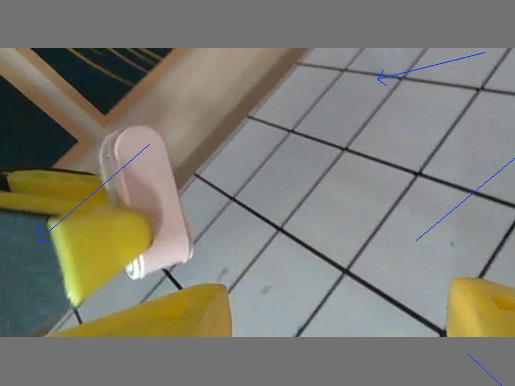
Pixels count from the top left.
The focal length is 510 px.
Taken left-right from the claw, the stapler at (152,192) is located 7.7 cm to the left.
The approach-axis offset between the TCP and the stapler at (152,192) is 11.6 cm.
